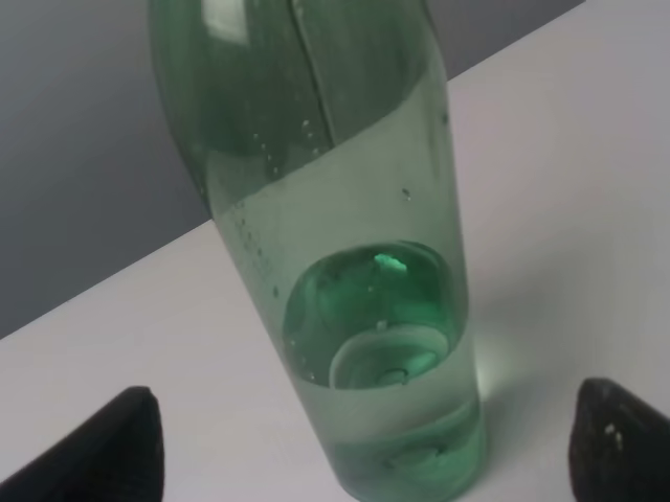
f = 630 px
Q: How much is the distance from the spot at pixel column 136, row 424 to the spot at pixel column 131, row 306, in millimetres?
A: 232 millimeters.
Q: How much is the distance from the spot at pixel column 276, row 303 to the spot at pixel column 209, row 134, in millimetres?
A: 46 millimeters.
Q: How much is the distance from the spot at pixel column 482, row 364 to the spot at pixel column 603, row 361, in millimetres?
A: 44 millimeters.
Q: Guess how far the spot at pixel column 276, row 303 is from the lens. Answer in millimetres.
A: 156 millimeters.
